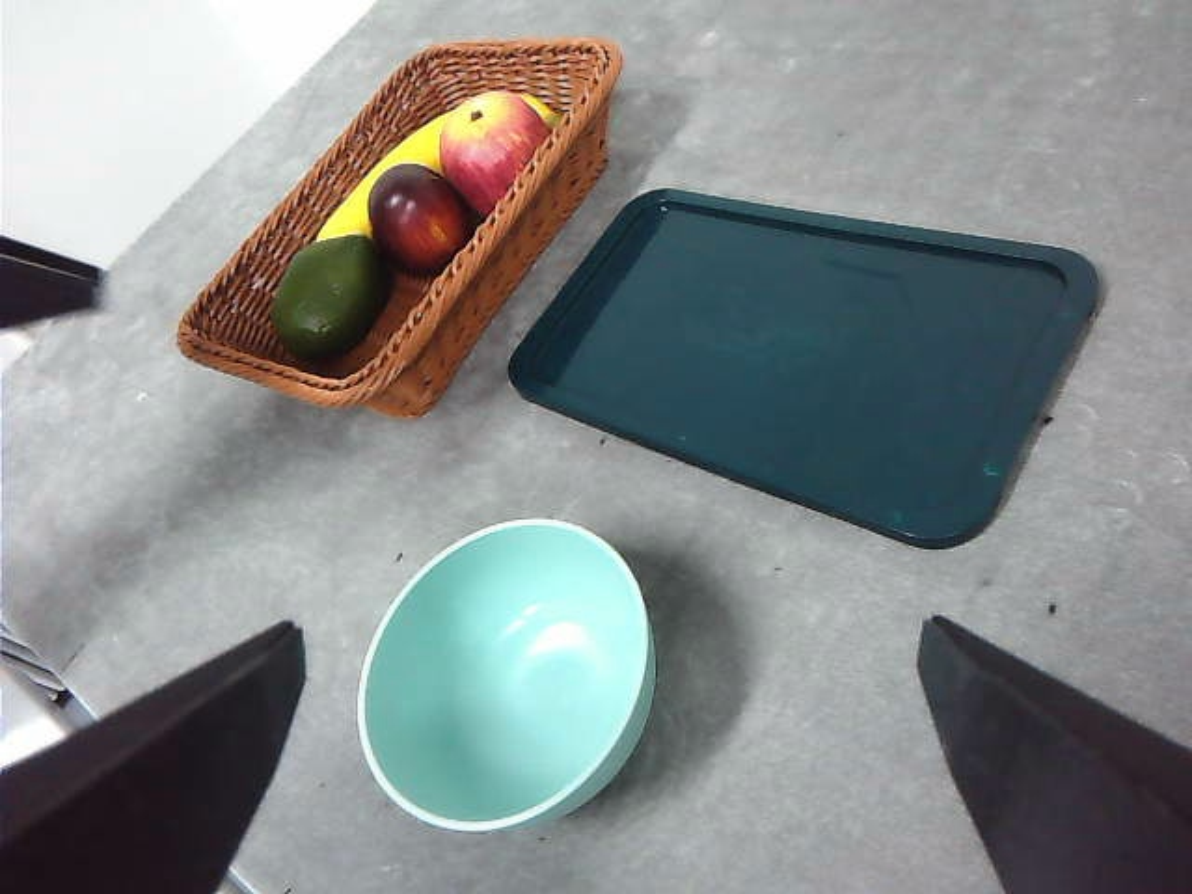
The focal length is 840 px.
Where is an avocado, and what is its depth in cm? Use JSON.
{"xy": [328, 298], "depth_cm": 50.2}
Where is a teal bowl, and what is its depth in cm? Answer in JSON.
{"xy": [507, 678], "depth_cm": 36.9}
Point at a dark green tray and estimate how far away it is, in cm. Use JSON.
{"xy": [859, 371], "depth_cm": 39.5}
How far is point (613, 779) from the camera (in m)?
0.336
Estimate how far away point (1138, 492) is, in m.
0.323
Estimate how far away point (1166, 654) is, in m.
0.290
